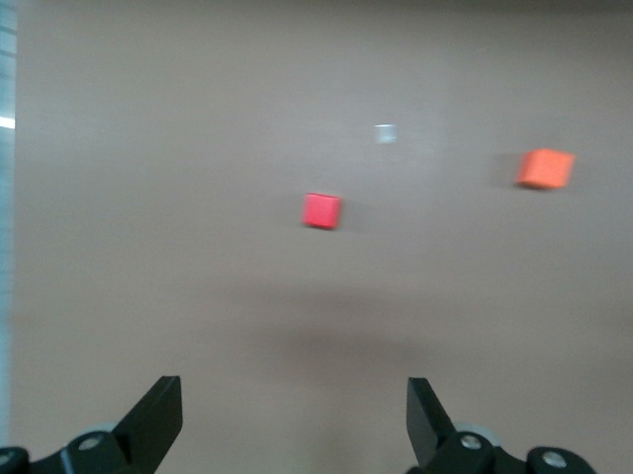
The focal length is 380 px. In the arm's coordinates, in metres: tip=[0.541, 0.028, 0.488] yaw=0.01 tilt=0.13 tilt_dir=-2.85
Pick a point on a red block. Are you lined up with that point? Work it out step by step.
Red block: pixel (321, 207)
Going straight down, the gripper lands at: (349, 241)
Error right in the picture ≈ -0.040 m
Error up in the picture ≈ 0.059 m
Picture right, in the arm's axes = (cos(yaw), sin(yaw)) = (cos(0.01), sin(0.01)) = (1.000, 0.010)
Picture up, in the arm's axes = (-sin(yaw), cos(yaw)) = (-0.010, 1.000)
Move = error right × picture right + error up × picture up = -0.040 × (1.000, 0.010) + 0.059 × (-0.010, 1.000) = (-0.041, 0.059) m
Target = tip + move = (0.541, 0.028) + (-0.041, 0.059) = (0.500, 0.087) m
Distance to move = √((-0.041)² + 0.059²) = 0.072 m
Lined up (within 0.02 m)? 0.072 ≥ 0.02, so no
